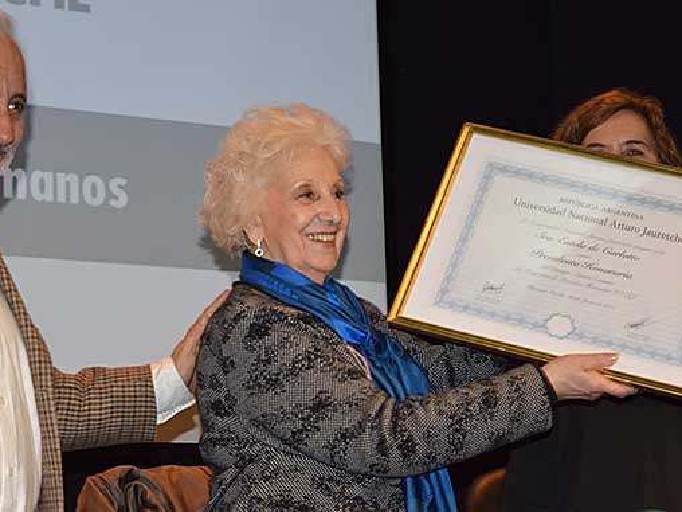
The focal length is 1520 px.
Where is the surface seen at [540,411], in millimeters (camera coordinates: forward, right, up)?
(2629, 345, -269)

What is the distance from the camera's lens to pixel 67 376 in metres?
2.92

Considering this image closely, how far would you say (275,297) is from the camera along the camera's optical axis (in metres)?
2.78

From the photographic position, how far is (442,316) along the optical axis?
9.30 feet

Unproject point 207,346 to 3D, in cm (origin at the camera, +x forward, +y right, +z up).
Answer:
(277, -24, -16)

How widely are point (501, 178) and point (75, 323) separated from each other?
1.47m

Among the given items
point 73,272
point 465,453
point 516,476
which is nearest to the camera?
point 465,453

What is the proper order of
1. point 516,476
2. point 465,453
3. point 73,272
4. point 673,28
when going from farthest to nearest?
point 673,28 > point 73,272 > point 516,476 > point 465,453

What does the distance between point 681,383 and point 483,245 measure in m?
0.45

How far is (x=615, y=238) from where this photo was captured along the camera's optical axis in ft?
9.71

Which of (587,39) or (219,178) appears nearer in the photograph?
(219,178)

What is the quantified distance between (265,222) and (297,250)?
0.09 metres

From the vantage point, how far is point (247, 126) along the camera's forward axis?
2.97 metres

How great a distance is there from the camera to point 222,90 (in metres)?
4.38

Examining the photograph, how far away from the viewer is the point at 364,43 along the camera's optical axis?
15.6 ft

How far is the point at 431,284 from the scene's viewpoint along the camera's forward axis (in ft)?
9.38

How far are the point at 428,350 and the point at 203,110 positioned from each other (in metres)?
1.49

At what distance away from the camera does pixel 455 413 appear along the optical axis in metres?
2.59

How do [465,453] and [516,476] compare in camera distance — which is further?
[516,476]

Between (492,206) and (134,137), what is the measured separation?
1.51m

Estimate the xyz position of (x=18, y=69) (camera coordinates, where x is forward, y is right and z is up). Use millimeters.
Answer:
(2737, -585, 338)

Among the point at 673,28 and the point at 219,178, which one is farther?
the point at 673,28

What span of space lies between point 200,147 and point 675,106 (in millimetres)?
1963
